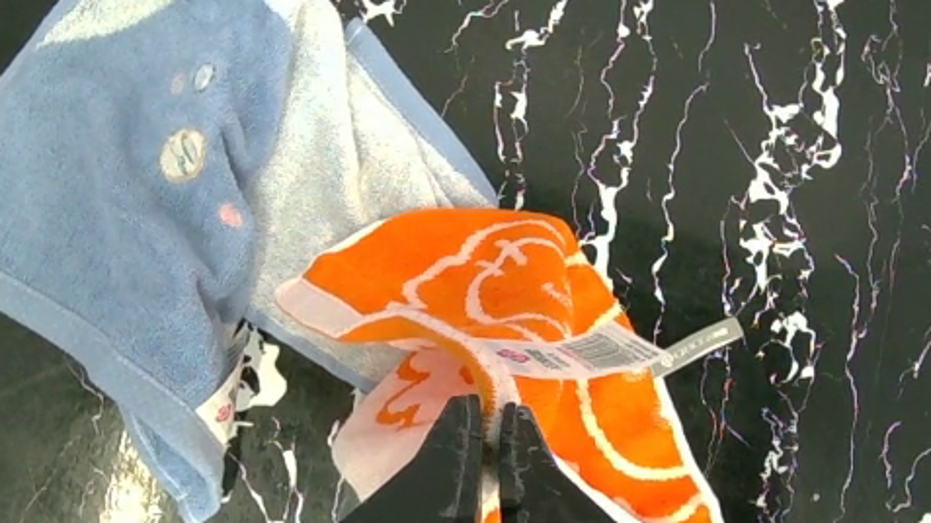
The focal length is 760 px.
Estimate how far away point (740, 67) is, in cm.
45.3
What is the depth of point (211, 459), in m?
0.332
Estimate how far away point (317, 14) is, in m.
0.351
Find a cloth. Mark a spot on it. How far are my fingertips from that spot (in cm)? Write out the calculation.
Where the fingertips would meet: at (494, 424), depth ≈ 14.9 cm
Cloth: at (192, 131), depth ≈ 33.9 cm
Ahead = object depth - fingertip depth = 33.9 - 14.9 = 19.0 cm
Right of the fingertips ≈ -13.8 cm
Down from the fingertips ≈ -10.6 cm
Straight-line distance = sqrt(ahead^2 + right^2 + down^2) = sqrt(19.0^2 + (-13.8)^2 + (-10.6)^2) = 25.8 cm
